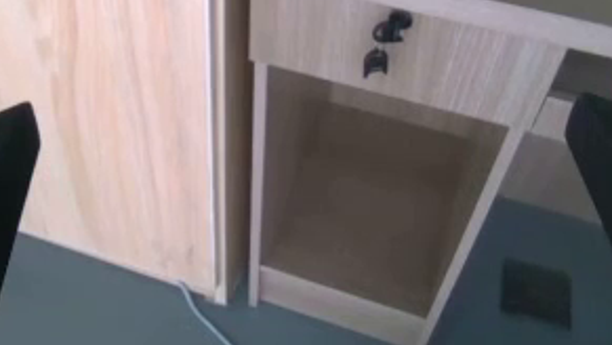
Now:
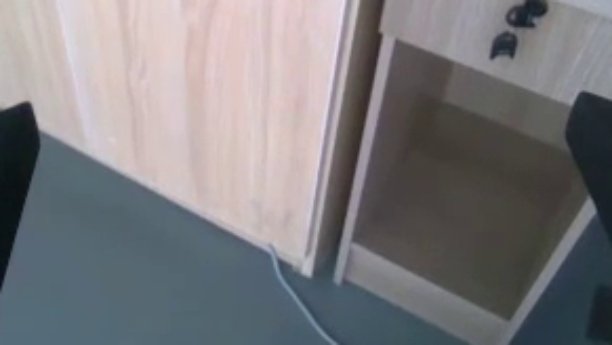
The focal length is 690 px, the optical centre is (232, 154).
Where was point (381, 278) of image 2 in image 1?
[296, 295]
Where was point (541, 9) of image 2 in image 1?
[406, 22]
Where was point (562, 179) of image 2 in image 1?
[455, 175]
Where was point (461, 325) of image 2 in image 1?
[380, 327]
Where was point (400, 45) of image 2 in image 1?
[273, 70]
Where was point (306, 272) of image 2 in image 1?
[219, 300]
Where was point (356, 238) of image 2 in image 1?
[264, 261]
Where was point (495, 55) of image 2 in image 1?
[368, 72]
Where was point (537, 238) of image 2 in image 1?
[439, 229]
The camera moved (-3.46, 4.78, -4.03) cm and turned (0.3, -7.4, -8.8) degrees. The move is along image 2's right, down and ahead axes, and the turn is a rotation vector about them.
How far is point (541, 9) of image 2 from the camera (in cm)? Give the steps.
Match in image 1: (406, 22)
Lens distortion: small
Corrected for the turn = (406, 22) rotated by (-0.3, 7.4, 8.8) degrees = (523, 56)
Parallax in y = 56 - 9 = 47 px
Pixels from centre = 56 - 154 = -98 px
Depth = (focal length * move down - pixels from centre * move ahead) / parallax = (690 * 4.78 - (-98) * (-4.03)) / 47 = (3298.2 - 394.94) / 47 = 2903.26 / 47 = 61.8 cm
